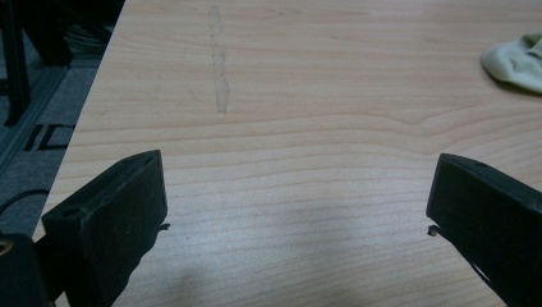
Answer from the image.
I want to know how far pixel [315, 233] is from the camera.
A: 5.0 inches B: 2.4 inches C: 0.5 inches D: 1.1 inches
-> A
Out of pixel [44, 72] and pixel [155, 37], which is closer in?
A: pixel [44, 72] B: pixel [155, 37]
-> B
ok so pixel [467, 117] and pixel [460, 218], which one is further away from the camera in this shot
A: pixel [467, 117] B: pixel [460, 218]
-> A
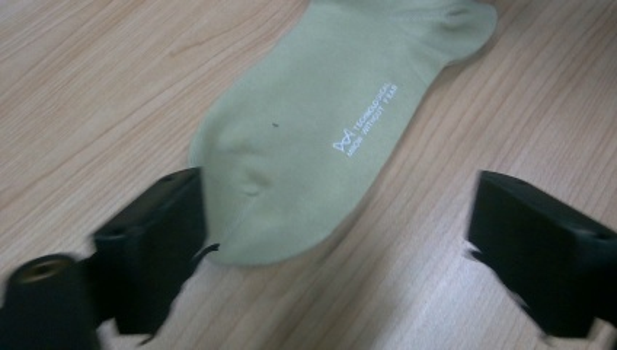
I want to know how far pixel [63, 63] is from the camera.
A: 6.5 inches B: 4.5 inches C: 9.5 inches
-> A
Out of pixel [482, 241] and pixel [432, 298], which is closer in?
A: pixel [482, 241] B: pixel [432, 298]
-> A
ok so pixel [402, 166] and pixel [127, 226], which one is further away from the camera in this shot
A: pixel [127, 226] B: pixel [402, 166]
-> B
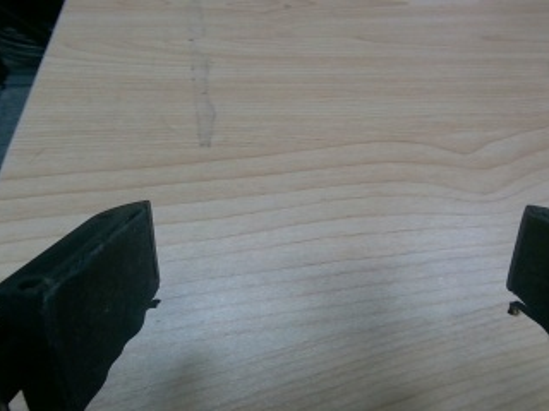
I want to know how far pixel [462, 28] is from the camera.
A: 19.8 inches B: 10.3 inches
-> B
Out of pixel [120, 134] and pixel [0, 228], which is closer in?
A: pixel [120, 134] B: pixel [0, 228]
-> B
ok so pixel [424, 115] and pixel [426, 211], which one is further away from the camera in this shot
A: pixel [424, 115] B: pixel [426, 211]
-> A
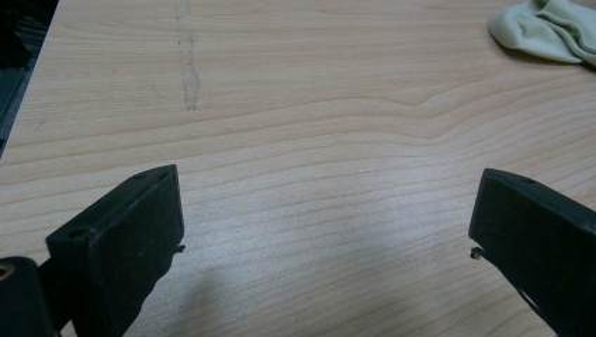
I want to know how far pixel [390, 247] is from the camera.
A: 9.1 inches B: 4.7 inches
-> B
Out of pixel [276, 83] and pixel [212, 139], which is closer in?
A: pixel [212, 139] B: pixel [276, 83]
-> A
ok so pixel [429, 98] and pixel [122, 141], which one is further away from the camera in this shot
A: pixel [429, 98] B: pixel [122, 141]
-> A
